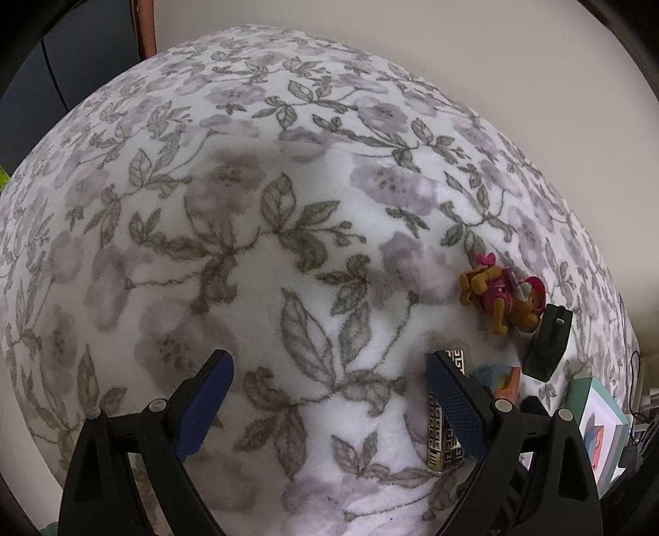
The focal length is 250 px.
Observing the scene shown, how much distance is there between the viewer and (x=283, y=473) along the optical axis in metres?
0.11

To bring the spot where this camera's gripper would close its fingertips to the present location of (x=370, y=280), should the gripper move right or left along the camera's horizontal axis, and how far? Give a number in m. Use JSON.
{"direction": "right", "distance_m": 0.026}

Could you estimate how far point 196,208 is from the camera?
156 mm

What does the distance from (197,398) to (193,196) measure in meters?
0.14

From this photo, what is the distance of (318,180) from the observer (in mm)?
176

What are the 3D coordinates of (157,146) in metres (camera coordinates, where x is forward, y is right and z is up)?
(0.172, -0.160, 0.129)

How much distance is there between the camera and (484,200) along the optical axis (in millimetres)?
205

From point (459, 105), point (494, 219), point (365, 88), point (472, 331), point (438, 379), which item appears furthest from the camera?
point (459, 105)

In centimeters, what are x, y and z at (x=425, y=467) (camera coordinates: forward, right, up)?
(12.3, 6.2, -11.9)

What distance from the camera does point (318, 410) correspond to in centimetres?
12.8

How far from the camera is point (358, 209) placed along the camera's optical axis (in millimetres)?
174

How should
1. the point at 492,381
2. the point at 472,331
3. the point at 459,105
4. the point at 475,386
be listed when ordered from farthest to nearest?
the point at 459,105
the point at 472,331
the point at 492,381
the point at 475,386

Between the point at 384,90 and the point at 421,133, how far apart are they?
96mm

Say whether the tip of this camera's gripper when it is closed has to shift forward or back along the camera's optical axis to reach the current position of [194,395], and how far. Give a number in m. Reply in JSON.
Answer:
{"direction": "back", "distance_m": 0.055}

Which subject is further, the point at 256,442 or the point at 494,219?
the point at 494,219

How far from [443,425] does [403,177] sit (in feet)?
0.58

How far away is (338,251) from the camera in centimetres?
16.1

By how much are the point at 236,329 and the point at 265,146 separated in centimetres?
14.4

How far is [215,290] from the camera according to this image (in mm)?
140

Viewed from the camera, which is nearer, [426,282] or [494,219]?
[426,282]

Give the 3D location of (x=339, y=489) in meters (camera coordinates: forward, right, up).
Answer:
(0.112, 0.006, -0.121)

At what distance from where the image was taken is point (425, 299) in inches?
6.28

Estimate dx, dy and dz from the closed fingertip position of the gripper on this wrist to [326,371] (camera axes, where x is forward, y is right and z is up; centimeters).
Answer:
(0.5, -0.1, -1.4)

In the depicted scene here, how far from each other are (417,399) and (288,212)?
0.479 ft

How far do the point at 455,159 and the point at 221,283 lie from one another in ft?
0.82

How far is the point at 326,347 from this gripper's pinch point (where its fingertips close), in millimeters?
10
